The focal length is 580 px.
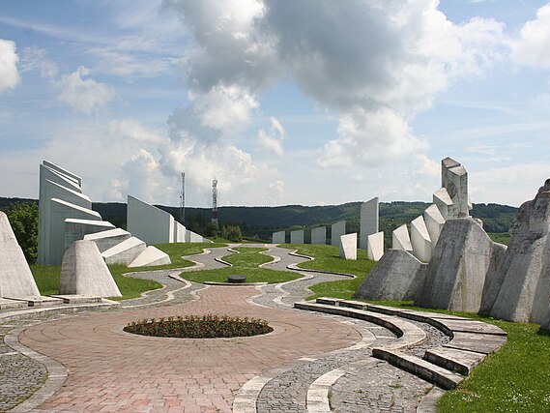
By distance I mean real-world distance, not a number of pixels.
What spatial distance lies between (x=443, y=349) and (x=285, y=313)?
24.2 feet

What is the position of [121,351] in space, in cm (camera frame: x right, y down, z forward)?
(-255, 241, 971)

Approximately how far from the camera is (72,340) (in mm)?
10781

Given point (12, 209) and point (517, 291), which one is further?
point (12, 209)

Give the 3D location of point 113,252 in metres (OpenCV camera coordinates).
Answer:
(-8.91, 2.56, 32.26)

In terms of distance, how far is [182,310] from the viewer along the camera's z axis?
1659 centimetres

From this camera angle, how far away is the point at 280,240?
211 ft

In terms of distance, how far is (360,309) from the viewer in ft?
51.4

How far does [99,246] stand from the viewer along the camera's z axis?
3232 centimetres

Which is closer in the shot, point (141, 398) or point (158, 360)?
point (141, 398)

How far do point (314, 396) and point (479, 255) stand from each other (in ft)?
30.9

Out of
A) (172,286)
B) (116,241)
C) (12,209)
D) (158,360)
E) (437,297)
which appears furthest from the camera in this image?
(12,209)

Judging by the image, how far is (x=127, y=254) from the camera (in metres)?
33.1

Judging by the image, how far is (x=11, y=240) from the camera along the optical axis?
17.3 meters

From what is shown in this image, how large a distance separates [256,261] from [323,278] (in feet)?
27.9

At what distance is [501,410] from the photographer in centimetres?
583

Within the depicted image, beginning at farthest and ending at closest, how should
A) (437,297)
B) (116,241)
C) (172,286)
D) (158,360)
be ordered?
(116,241) > (172,286) > (437,297) > (158,360)

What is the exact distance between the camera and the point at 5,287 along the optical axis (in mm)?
16657

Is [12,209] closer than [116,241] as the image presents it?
No

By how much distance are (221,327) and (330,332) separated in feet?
7.53

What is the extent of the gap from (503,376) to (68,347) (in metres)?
7.00

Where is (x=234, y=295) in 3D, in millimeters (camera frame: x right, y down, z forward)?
(-1511, 3312, 21741)

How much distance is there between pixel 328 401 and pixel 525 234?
27.4 ft
